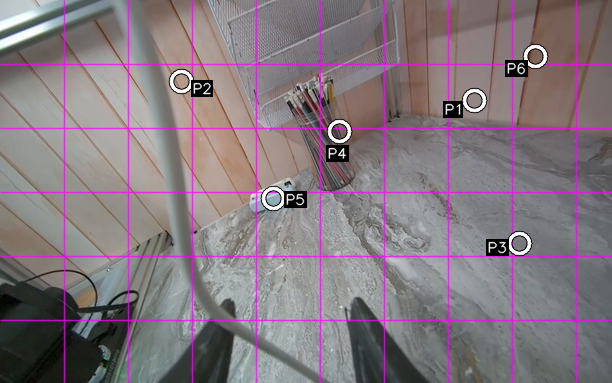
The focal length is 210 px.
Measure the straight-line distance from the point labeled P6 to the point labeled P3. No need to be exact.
12 inches.
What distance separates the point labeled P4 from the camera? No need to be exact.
15 inches.
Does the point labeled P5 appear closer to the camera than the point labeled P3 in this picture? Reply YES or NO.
NO.
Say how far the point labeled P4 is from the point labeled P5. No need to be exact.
7 inches.
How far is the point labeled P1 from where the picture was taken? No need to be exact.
18 inches.
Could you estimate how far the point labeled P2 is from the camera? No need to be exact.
19 inches.
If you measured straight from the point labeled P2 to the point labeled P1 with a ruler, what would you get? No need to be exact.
25 inches.
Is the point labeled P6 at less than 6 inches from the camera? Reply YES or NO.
NO.
